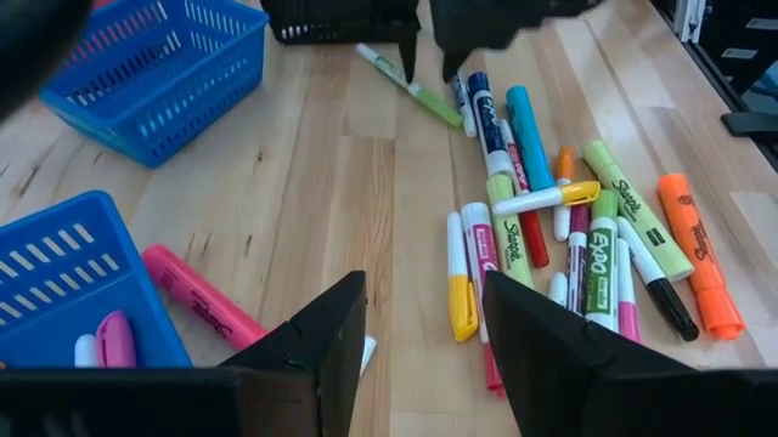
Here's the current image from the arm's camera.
Measured at the fingertips, my distance to the pink marker is 16 cm.
